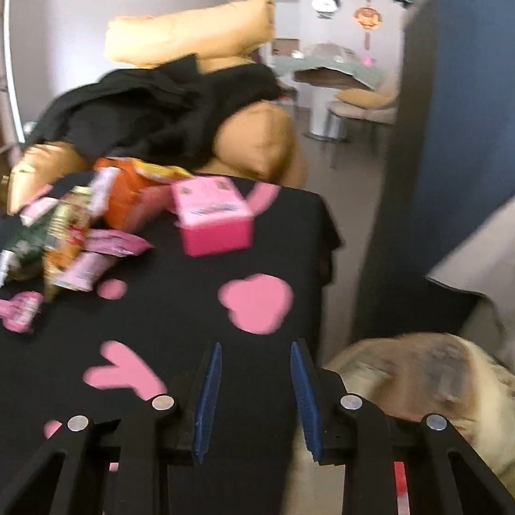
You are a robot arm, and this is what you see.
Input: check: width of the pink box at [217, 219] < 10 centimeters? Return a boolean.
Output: True
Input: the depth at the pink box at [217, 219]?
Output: Roughly 11.7 inches.
